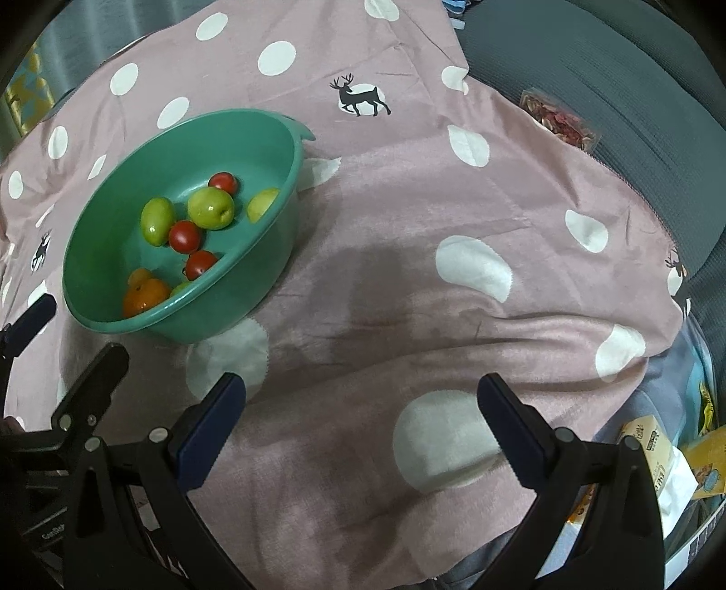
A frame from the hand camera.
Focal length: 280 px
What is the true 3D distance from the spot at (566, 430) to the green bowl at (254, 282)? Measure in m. approx 0.16 metres
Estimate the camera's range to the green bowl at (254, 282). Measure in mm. Somewhere near 147 millimetres.
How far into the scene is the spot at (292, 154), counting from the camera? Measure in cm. 16 centimetres or so.
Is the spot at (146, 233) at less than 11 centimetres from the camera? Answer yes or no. no
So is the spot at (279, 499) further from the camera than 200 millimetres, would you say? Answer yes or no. no
